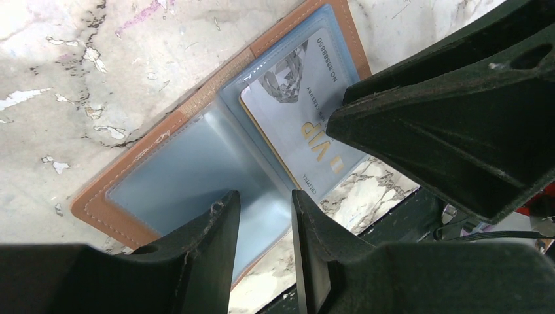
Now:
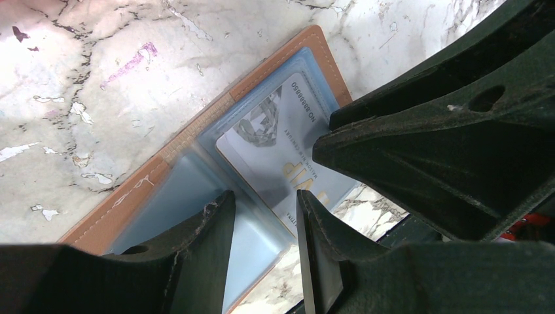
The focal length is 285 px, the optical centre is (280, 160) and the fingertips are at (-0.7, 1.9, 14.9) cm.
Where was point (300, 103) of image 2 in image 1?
[323, 60]
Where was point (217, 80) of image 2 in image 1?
[234, 36]
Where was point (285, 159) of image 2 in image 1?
[305, 118]
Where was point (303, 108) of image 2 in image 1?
[326, 67]
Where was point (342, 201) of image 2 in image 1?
[350, 174]
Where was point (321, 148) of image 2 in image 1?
[338, 119]
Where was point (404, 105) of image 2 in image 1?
[430, 76]
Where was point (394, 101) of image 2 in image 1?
[417, 74]
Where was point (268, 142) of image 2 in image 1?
[290, 99]
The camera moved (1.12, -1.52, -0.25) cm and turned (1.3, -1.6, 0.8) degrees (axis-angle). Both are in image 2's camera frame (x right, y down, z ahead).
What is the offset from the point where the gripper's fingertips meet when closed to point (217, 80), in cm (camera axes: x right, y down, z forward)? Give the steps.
In image 1: (234, 36)
Lens distortion: small
Without the rotation = (234, 36) rotated by (-1.3, 1.6, -0.8) degrees = (241, 45)
Disparity in y = 45 − 80 = -35 px
Pixels from centre = 45 − 160 = -115 px
Depth = (focal length × move down − pixels from centre × move ahead) ÷ disparity = (285 × (-1.52) − (-115) × (-0.25)) ÷ (-35) = (-433.2 − 28.75) ÷ (-35) = -461.95 ÷ (-35) = 13.2 cm
Right of the camera = (x − centre x) × depth ÷ focal length = (217 − 280) × 13.2 ÷ 285 = -2.9 cm
Down from the camera = (y − centre y) × depth ÷ focal length = (80 − 160) × 13.2 ÷ 285 = -3.7 cm
From the fingertips = (right, down, depth) − fingertips = (-2.9, -3.7, 13.2) − (-0.7, 1.9, 14.9) = (-2.2, -5.6, -1.7) cm
Between the fingers? no
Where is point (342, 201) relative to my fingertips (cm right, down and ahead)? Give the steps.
In image 1: (350, 174)
Lens distortion: small
Without the rotation = (350, 174) rotated by (-1.3, 1.6, -0.8) degrees = (359, 180)
Disparity in y = 180 − 201 = -21 px
Pixels from centre = 180 − 160 = 20 px
Depth = (focal length × move down − pixels from centre × move ahead) ÷ disparity = (285 × (-1.52) − 20 × (-0.25)) ÷ (-21) = (-433.2 − (-5)) ÷ (-21) = -428.2 ÷ (-21) = 20.4 cm
Right of the camera = (x − centre x) × depth ÷ focal length = (342 − 280) × 20.4 ÷ 285 = 4.4 cm
Down from the camera = (y − centre y) × depth ÷ focal length = (201 − 160) × 20.4 ÷ 285 = 2.9 cm
From the fingertips = (right, down, depth) − fingertips = (4.4, 2.9, 20.4) − (-0.7, 1.9, 14.9) = (5.1, 1.0, 5.5) cm
Between the fingers? no
